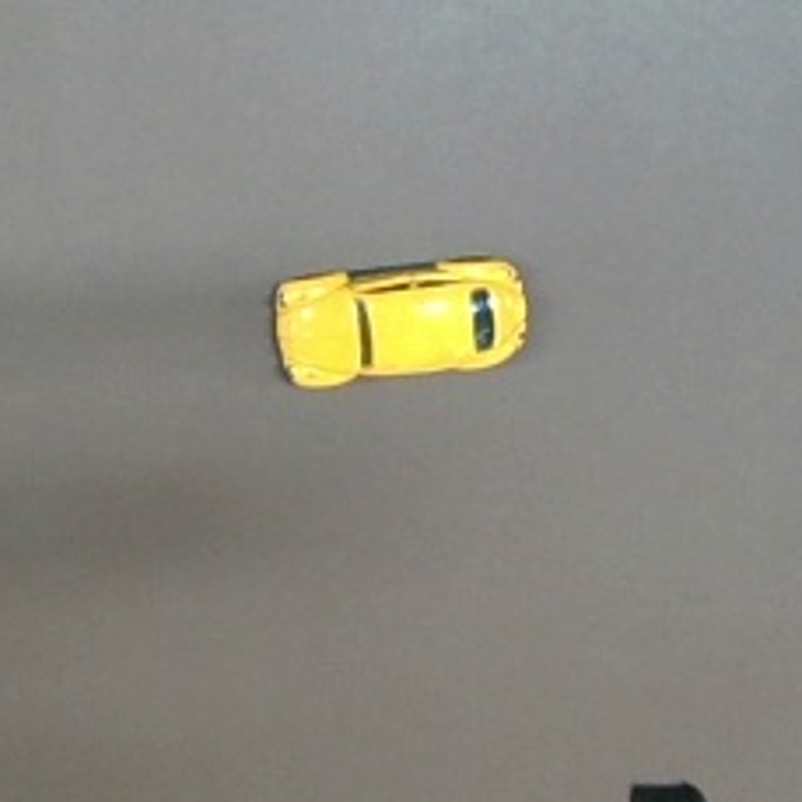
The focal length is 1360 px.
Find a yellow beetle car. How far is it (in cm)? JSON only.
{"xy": [432, 316], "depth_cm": 57.0}
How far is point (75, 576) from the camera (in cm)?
62.3
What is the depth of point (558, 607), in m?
0.620
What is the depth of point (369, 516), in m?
0.616
